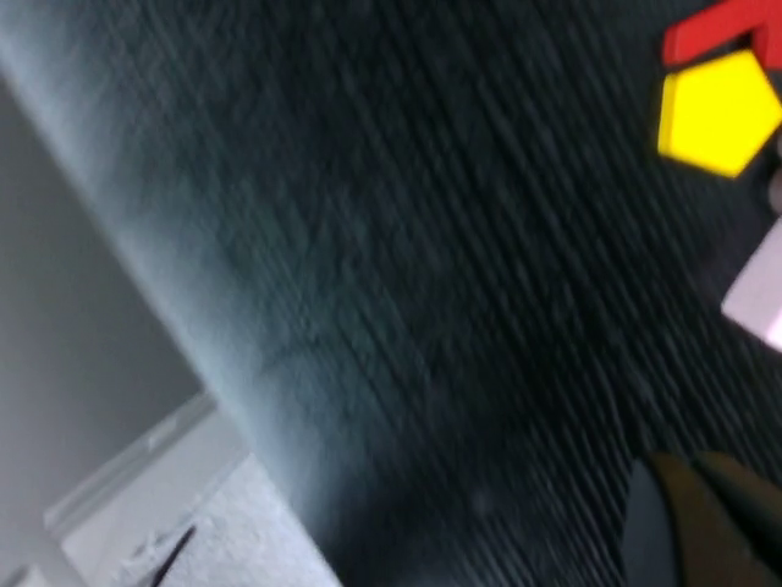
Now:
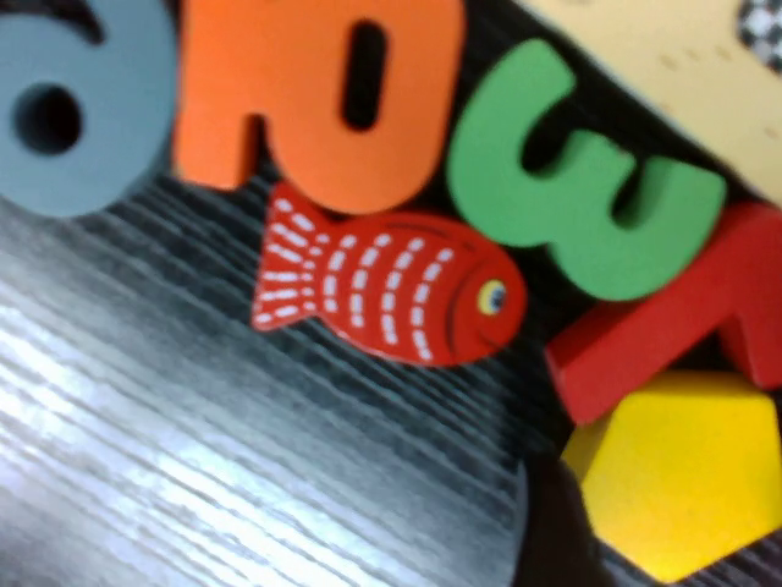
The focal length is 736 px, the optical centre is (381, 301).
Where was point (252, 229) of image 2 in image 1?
out of view
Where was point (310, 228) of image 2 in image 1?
out of view
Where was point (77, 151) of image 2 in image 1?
out of view
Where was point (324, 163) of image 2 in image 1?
out of view
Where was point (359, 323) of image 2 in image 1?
out of view
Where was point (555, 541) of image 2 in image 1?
on the gripper
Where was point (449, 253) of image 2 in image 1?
out of view
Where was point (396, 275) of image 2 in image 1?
out of view
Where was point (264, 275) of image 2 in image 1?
out of view
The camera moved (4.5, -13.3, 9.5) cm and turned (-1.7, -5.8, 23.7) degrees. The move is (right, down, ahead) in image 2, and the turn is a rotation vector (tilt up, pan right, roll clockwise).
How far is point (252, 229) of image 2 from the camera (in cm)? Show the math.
Match in image 1: out of view, so can't triangulate
Depth by eye ≈ 12.1 cm
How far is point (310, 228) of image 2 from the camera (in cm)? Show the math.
Match in image 1: out of view, so can't triangulate
Depth by eye ≈ 10.9 cm
